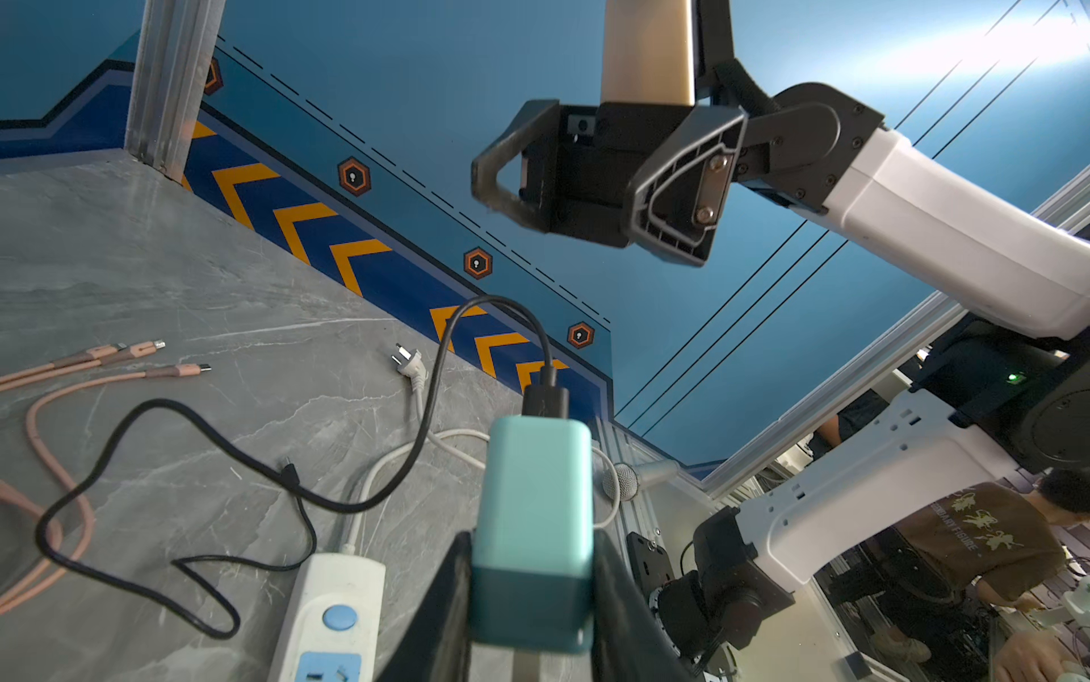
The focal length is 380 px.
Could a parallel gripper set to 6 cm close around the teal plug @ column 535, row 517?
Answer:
yes
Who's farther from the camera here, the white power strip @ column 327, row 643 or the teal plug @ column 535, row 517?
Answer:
the white power strip
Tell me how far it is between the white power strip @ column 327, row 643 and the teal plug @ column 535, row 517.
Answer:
224 mm
